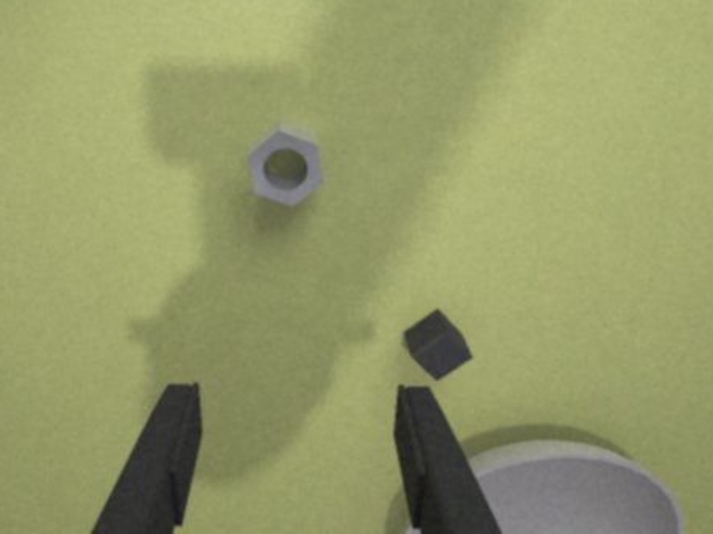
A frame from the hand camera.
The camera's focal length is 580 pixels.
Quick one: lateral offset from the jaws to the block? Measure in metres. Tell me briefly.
Should be 0.072 meters to the right.

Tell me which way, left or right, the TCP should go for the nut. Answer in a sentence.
For the nut, it's left.

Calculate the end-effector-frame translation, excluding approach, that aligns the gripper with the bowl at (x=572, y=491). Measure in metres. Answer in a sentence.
Jog 0.180 meters to the right and 0.206 meters down.

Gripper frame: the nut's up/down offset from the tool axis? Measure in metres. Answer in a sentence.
It's 0.013 meters up.

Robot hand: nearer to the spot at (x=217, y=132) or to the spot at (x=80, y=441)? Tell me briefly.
The nearer one: the spot at (x=217, y=132).

